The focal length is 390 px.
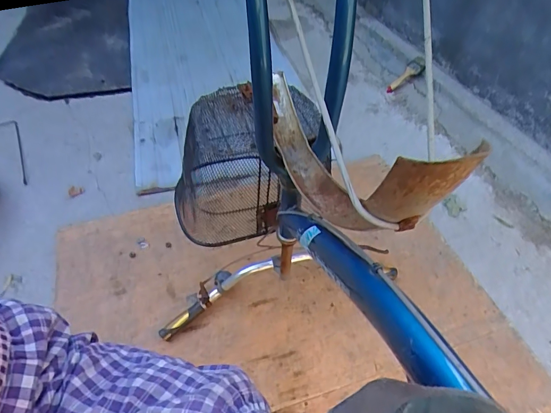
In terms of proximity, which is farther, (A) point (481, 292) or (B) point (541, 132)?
(B) point (541, 132)

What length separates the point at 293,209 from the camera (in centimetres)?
61.4

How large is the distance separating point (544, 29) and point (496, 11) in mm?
177

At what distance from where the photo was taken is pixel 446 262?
1008 mm

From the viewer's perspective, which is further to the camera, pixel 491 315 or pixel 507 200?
pixel 507 200

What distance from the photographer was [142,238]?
1011 millimetres

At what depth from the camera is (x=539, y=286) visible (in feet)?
3.215

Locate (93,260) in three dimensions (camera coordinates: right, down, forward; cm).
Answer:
(-46.4, 13.9, 99.9)

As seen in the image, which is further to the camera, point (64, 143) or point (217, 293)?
point (64, 143)

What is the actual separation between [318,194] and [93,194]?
932mm

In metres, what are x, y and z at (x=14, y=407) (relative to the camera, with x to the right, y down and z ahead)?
(-0.156, 0.121, 0.234)

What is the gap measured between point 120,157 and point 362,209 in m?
1.124

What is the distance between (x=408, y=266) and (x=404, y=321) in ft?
2.415

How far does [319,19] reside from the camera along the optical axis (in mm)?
2158

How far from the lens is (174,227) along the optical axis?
3.374 ft

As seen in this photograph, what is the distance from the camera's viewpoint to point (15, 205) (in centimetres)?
112.1

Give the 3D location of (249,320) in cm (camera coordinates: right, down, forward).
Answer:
(-6.0, 26.2, 89.6)

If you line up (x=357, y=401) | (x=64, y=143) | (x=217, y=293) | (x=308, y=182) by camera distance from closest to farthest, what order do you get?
(x=357, y=401) < (x=308, y=182) < (x=217, y=293) < (x=64, y=143)

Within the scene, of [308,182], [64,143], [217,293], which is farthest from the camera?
[64,143]

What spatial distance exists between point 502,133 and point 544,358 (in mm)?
749

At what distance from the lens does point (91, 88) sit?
1435 mm

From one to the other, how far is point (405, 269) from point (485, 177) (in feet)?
1.578

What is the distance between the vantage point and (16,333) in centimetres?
26.4
